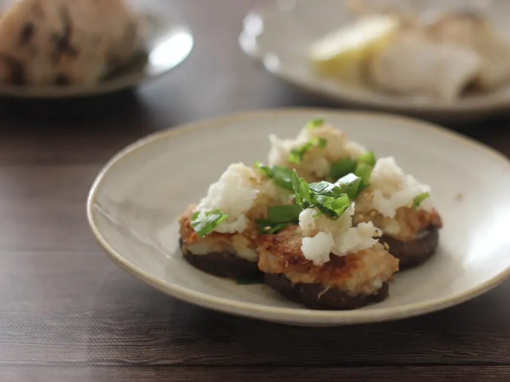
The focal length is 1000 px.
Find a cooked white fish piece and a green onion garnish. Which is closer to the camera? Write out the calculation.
Cooked white fish piece: pixel (424, 67), depth: about 61.9 cm
Green onion garnish: pixel (324, 194), depth: about 40.8 cm
Depths: 40.8 < 61.9
Closer to the camera: green onion garnish
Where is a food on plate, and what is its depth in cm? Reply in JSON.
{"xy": [314, 222], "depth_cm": 39.8}
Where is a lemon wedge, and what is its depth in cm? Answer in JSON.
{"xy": [352, 46], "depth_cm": 64.3}
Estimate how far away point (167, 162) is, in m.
0.48
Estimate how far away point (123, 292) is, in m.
0.44
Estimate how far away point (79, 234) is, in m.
0.48
